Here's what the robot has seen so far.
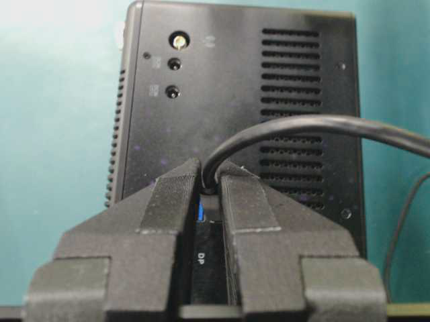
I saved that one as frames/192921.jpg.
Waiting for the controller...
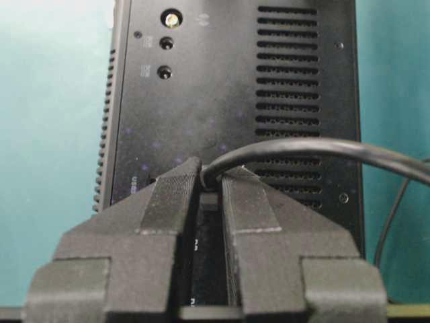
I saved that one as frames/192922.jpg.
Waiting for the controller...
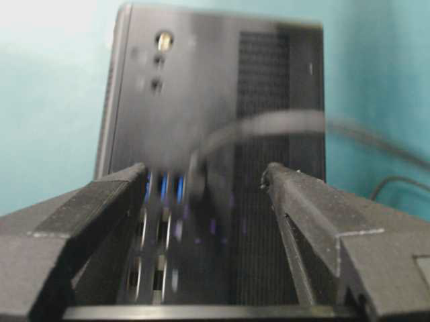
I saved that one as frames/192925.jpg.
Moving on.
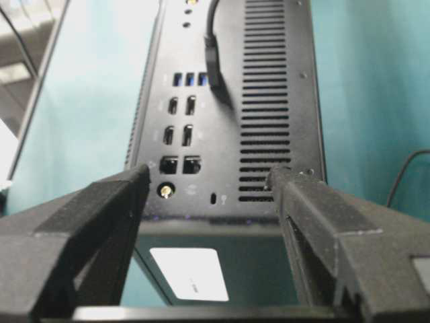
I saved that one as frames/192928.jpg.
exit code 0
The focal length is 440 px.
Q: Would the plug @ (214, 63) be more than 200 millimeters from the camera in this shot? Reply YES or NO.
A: YES.
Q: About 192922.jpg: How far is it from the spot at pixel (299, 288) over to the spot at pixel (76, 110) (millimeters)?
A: 347
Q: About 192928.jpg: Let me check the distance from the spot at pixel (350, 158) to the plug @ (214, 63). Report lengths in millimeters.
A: 248
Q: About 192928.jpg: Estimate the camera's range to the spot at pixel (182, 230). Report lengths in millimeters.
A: 238
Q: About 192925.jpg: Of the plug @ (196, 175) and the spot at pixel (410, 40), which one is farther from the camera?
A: spot at pixel (410, 40)
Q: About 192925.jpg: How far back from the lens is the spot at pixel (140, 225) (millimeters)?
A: 214
